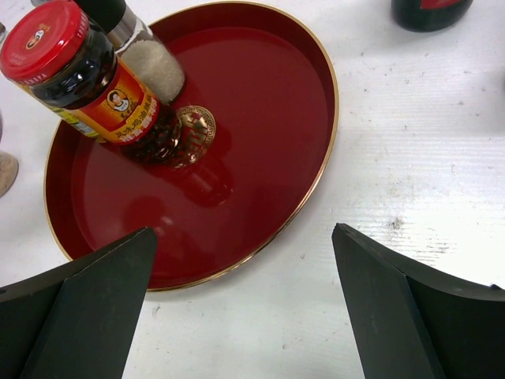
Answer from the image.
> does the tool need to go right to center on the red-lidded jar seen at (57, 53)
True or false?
False
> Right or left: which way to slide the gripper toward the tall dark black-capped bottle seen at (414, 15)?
Compared with the jaws, the tall dark black-capped bottle seen at (414, 15) is off to the right.
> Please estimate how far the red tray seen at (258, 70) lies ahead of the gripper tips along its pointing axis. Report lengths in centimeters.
The along-axis distance from the fingertips to the red tray seen at (258, 70) works out to 20.8 cm.
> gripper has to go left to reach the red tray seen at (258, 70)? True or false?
False
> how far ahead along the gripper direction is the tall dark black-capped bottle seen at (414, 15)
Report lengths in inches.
Looking down the gripper's axis, the fingertips are behind the tall dark black-capped bottle seen at (414, 15) by 7.8 in.
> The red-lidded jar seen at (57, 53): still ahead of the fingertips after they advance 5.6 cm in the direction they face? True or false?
True
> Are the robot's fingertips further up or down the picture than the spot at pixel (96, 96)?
In the picture, the robot's fingertips appear further down.
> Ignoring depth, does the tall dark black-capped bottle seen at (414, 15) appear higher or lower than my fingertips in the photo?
The tall dark black-capped bottle seen at (414, 15) is higher in the photo.
